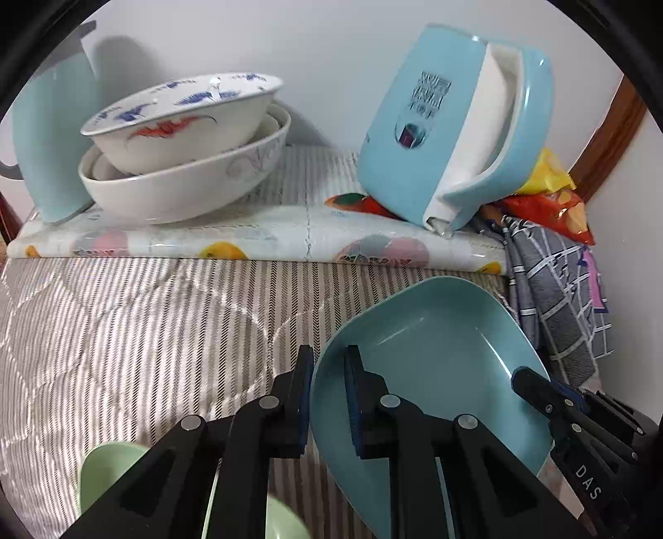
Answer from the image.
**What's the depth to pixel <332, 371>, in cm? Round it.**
Approx. 12 cm.

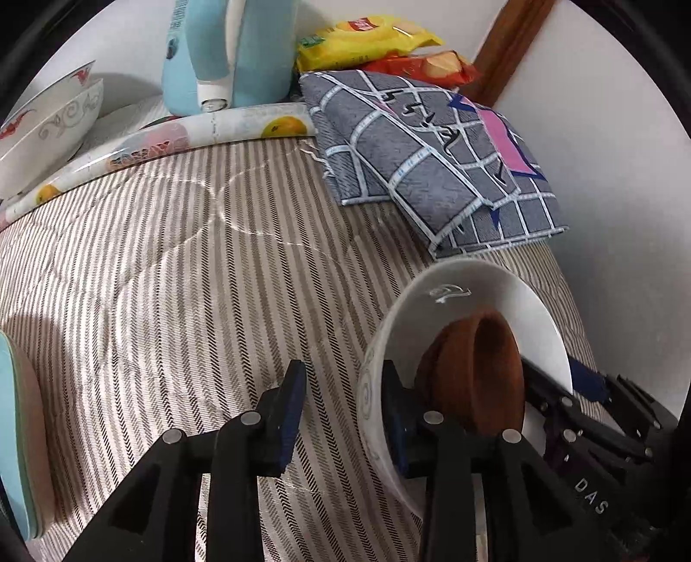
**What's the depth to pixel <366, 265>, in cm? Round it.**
Approx. 17 cm.

